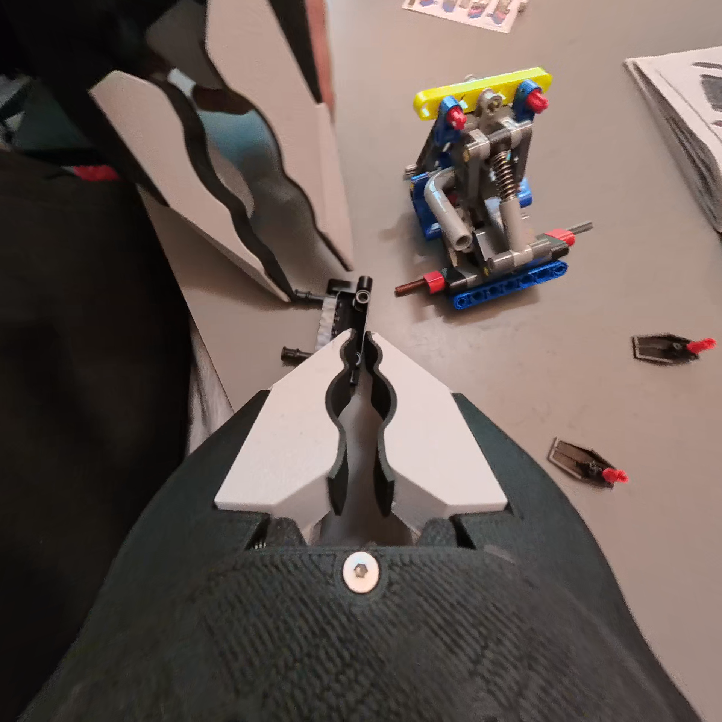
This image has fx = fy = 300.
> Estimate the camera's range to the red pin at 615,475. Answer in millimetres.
From the viewpoint of this photo, the red pin at 615,475 is 129 millimetres away.
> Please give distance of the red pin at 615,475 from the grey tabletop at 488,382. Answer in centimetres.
The real-world distance between the red pin at 615,475 and the grey tabletop at 488,382 is approximately 6.2 centimetres.
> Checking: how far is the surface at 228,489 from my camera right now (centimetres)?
The surface at 228,489 appears at a camera distance of 6.6 centimetres.
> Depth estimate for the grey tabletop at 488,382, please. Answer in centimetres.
From where the picture was taken, the grey tabletop at 488,382 is about 15.3 centimetres away.
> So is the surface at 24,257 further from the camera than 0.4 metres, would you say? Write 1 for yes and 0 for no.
0
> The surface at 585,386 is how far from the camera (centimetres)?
From where the picture was taken, the surface at 585,386 is about 15.1 centimetres away.
